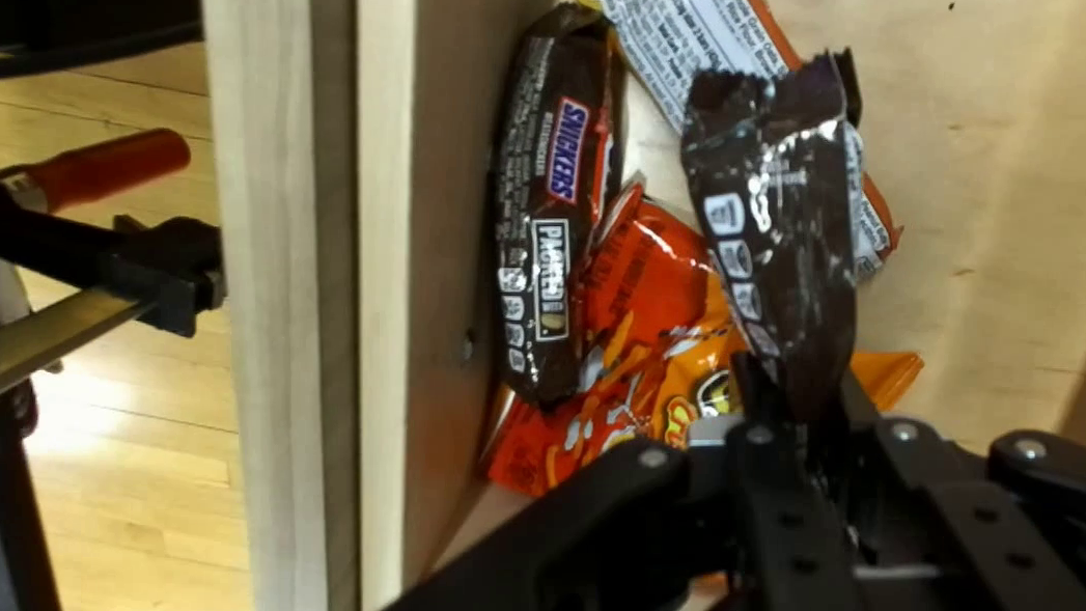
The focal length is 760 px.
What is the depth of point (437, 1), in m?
0.160
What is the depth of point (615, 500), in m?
0.110
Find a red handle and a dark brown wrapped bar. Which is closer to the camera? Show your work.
Red handle: at (116, 167), depth ≈ 31.3 cm
Dark brown wrapped bar: at (774, 205), depth ≈ 12.4 cm
Compare the depths: 12.4 < 31.3
Closer to the camera: dark brown wrapped bar
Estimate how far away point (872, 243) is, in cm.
22.1
